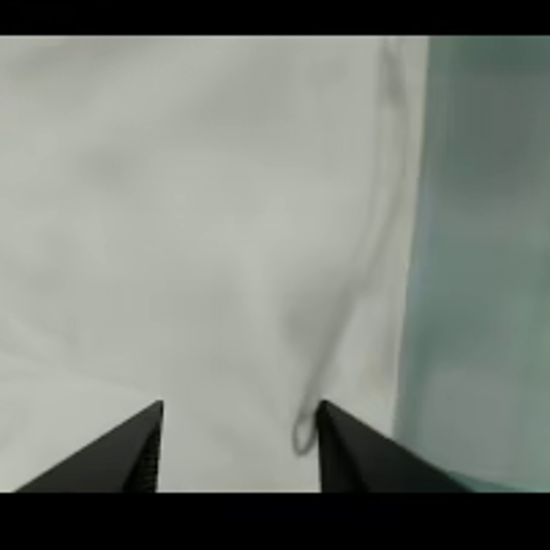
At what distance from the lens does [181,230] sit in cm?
21.2

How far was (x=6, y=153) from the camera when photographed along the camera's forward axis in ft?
0.756

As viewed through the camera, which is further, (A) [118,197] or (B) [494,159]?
(A) [118,197]

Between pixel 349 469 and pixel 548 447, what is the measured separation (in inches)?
2.85

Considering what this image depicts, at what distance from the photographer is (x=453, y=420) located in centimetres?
20.4

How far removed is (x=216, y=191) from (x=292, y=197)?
2.7cm

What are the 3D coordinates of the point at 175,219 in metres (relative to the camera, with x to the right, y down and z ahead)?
(-0.034, -0.019, 0.210)

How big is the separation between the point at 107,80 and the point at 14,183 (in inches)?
2.75

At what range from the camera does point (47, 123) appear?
8.39 inches

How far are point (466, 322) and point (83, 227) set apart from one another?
14.1 centimetres

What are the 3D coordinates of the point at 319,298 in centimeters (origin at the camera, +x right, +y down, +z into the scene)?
(1.4, 0.7, 20.2)

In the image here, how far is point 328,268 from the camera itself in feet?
0.637

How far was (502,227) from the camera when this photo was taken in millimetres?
161

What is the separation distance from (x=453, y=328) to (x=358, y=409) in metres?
0.052

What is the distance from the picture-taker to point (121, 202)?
0.218m

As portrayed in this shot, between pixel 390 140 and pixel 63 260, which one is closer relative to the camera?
pixel 390 140

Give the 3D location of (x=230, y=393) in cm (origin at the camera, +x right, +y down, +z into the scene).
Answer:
(-1.8, 4.7, 24.6)

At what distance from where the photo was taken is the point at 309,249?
0.191 metres

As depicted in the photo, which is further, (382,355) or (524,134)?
(382,355)

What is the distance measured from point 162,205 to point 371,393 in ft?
0.313

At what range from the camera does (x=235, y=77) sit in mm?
174
